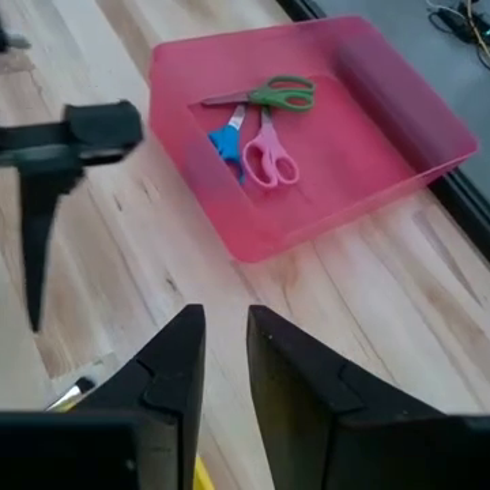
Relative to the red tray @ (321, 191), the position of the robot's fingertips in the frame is lower.
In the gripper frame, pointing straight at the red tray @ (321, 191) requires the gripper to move down.
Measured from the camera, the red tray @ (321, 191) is 41.3 centimetres away.
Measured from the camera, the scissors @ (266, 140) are 40.8 centimetres away.
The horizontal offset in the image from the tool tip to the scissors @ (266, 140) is 6.3 centimetres to the right.
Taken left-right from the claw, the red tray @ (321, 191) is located 11.6 centimetres to the right.
